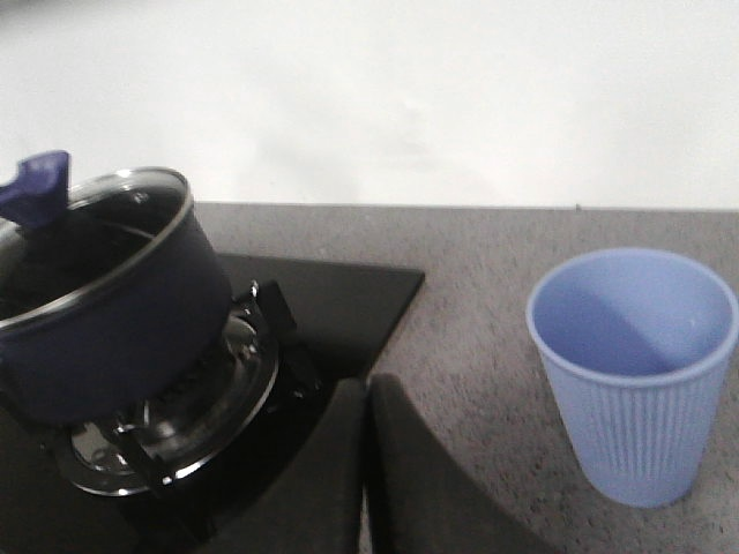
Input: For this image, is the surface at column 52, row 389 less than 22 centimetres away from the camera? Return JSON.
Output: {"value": false}
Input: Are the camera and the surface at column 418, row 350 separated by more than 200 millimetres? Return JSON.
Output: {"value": true}
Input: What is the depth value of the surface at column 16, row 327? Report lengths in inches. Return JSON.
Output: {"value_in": 11.7}
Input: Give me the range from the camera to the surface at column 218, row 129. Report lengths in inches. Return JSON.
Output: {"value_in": 24.7}
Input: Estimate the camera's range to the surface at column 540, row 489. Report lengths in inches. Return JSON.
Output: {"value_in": 11.9}
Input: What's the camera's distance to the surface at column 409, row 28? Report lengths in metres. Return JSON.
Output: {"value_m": 0.454}
